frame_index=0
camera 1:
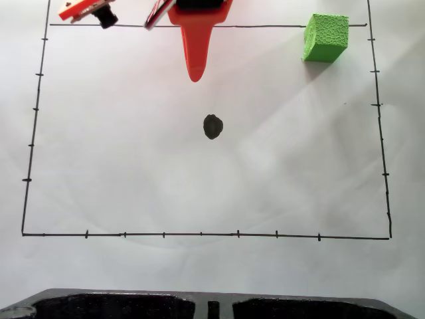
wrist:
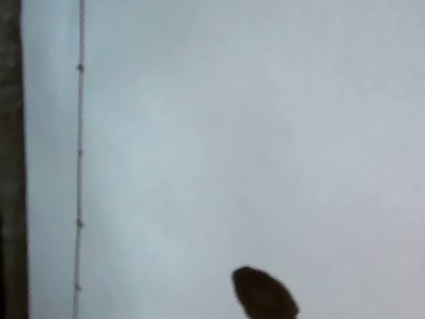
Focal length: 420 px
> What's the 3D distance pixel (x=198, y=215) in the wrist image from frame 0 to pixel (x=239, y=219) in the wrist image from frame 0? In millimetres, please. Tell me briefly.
Roughly 21 millimetres.
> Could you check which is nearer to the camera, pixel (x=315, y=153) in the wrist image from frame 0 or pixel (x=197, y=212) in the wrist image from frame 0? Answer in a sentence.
That's pixel (x=315, y=153) in the wrist image from frame 0.
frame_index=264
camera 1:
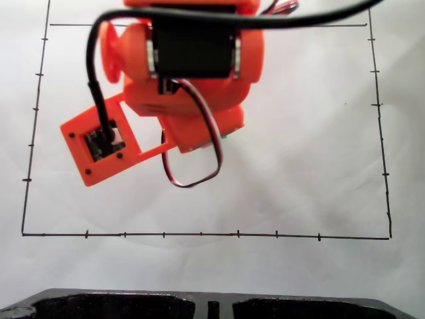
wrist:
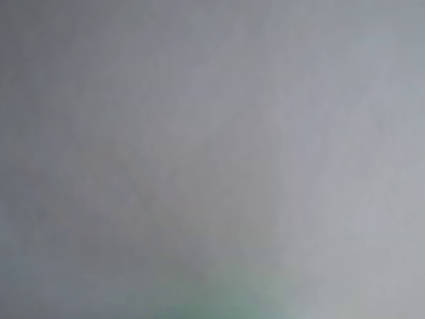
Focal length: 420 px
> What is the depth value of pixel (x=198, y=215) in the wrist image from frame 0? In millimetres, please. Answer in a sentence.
That's 163 millimetres.
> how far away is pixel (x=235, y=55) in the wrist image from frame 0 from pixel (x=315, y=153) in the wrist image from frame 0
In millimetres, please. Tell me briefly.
Somewhere around 42 millimetres.
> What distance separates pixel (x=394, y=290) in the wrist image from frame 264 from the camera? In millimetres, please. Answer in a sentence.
Its depth is about 117 millimetres.
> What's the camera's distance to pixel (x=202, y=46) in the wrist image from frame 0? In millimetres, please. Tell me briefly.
Somewhere near 151 millimetres.
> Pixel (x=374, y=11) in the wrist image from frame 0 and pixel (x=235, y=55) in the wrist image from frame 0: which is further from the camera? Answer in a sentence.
Pixel (x=235, y=55) in the wrist image from frame 0 is further.
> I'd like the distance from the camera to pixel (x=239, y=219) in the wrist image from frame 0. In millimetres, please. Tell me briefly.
148 millimetres or so.
